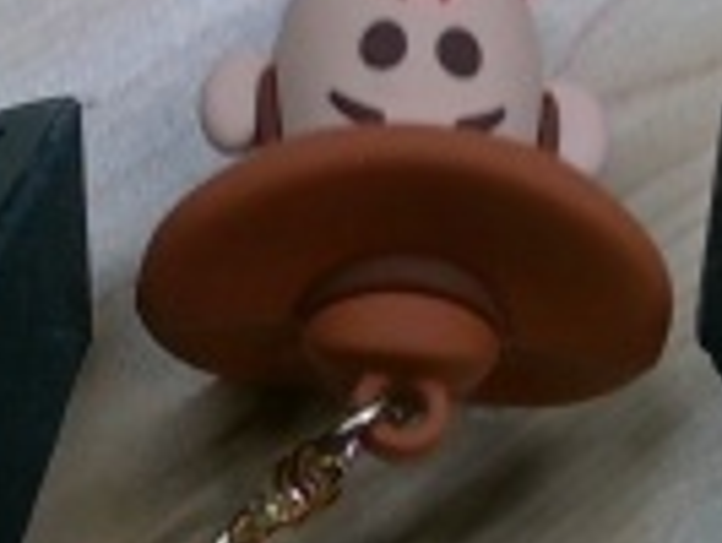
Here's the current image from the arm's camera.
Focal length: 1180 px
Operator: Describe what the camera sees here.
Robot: A small cartoon figure with dark oval eyes, a pale face and a wide orange-brown hat lies upside down on a pale, wood-like surface. A gold-coloured chain is attached to a loop on top of the hat. Dark shapes show at the left and right edges of the picture.
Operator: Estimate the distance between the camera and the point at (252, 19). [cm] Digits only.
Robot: 12.2
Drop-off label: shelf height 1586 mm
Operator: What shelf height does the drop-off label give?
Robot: 1586 mm
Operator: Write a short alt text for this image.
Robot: A little character charm in a wide-brimmed hat, seen upside down with its chain toward the bottom of the picture.
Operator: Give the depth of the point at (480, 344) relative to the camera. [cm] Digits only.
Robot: 8.3
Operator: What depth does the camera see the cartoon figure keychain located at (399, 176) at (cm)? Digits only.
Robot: 7.8
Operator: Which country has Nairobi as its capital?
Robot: Kenya
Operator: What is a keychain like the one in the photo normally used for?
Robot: It is used to hold keys together or to decorate a bag.
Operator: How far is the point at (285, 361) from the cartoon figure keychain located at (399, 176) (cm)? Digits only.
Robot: 2.3
